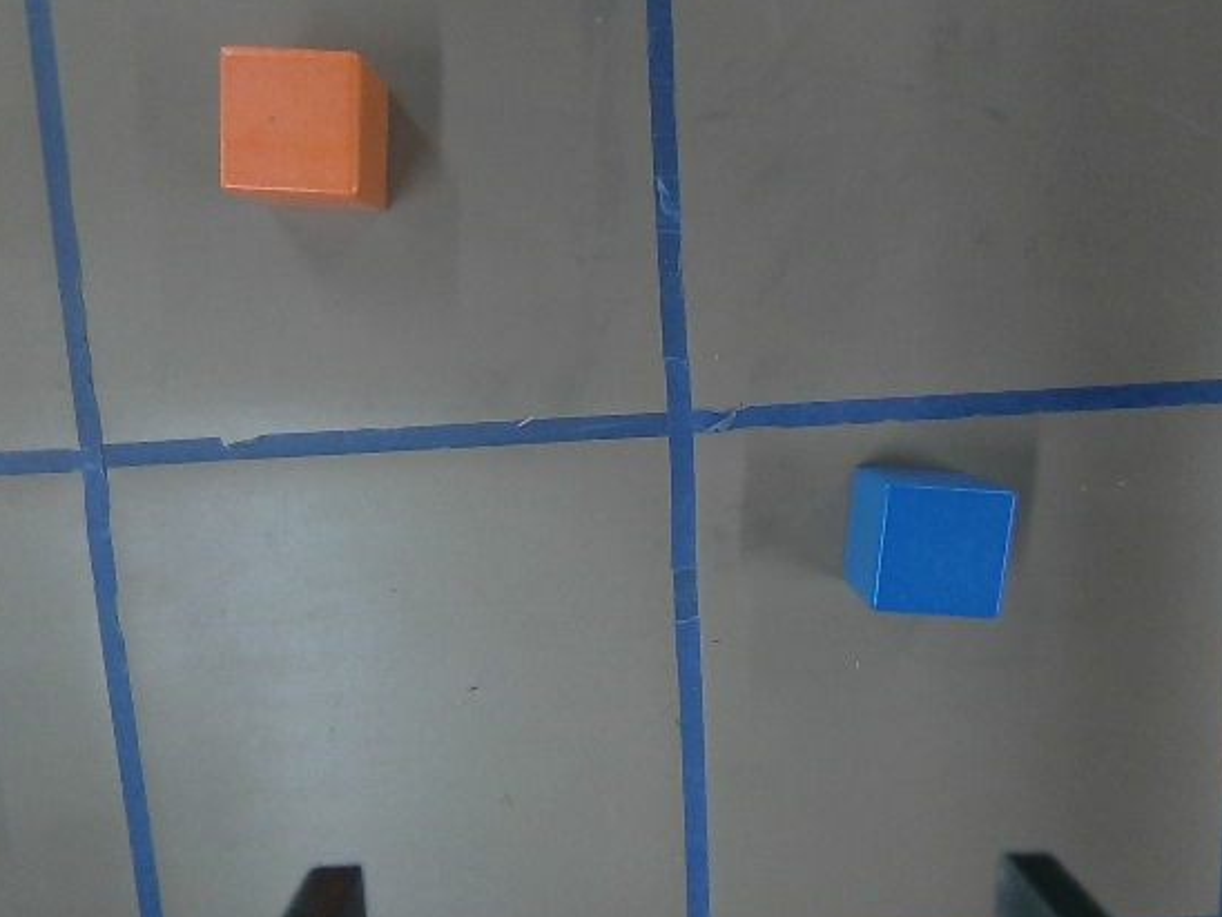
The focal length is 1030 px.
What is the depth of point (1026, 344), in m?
0.42
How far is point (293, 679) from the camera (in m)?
0.44
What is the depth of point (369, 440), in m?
0.43
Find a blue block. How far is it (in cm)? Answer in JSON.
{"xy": [928, 541], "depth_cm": 38.0}
